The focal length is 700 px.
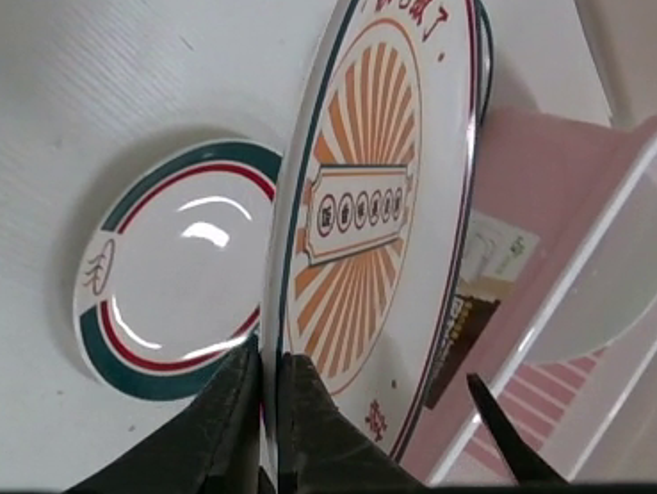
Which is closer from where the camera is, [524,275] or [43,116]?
[43,116]

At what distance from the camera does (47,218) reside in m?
0.356

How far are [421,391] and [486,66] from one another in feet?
1.206

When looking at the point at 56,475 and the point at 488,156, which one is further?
the point at 488,156

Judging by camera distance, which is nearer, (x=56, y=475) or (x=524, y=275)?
(x=56, y=475)

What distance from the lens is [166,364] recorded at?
44.7 centimetres

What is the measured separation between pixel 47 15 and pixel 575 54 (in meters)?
0.508

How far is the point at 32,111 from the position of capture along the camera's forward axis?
32.9cm

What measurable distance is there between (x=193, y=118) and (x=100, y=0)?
8.4 cm

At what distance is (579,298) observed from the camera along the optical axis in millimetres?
513

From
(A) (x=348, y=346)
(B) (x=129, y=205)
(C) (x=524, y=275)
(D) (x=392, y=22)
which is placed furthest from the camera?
(C) (x=524, y=275)

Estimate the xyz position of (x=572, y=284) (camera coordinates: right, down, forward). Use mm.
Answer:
(178, 28, 518)

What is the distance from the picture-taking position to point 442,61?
222mm

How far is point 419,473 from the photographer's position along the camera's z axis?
0.472m

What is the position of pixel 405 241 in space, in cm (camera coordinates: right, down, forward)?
(2.6, -0.2, 23.8)

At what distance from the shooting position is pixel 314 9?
1.401 ft

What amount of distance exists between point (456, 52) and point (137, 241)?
23.5cm

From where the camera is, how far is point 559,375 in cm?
74.1

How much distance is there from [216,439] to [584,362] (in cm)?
70.7

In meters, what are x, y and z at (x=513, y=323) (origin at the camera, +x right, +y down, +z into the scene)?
(0.127, 0.053, 0.485)

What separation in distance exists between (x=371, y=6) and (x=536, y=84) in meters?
0.505

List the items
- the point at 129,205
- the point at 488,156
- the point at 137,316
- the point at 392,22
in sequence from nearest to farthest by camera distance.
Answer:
the point at 392,22 → the point at 129,205 → the point at 137,316 → the point at 488,156

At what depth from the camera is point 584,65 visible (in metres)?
0.690
